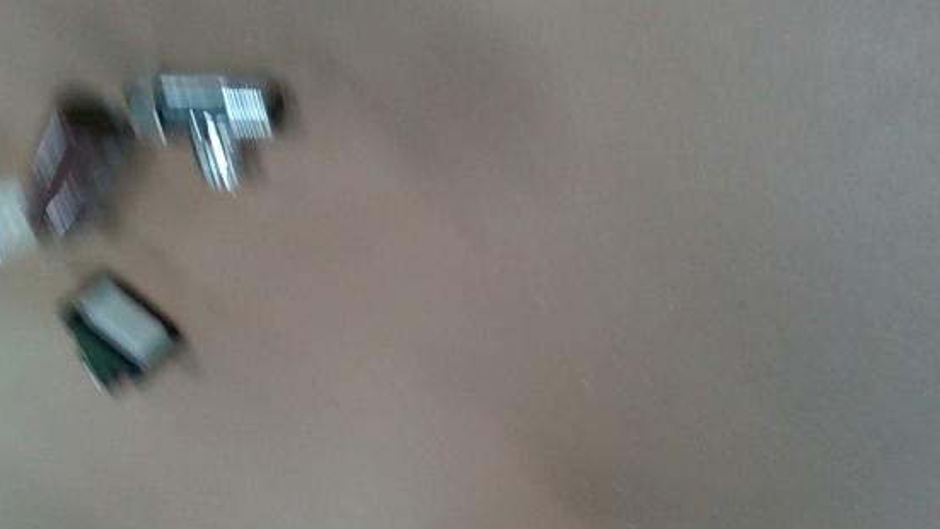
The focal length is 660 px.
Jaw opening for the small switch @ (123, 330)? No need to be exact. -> Approximately 56 mm.
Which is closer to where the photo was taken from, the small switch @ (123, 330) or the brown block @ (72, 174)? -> I'd say the brown block.
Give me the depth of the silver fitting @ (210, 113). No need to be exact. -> Close to 241 mm.
